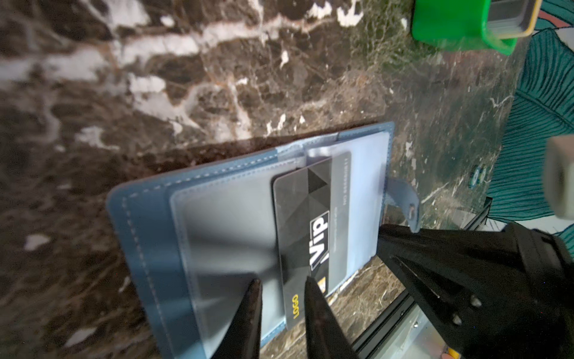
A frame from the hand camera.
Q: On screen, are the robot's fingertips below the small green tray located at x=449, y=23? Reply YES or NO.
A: YES
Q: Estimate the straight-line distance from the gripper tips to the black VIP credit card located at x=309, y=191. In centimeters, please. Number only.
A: 4.5
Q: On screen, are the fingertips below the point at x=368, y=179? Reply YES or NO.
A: YES
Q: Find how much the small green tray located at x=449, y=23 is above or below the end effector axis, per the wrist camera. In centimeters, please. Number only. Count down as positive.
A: -10.8
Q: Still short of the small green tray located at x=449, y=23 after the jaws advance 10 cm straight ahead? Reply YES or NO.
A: NO
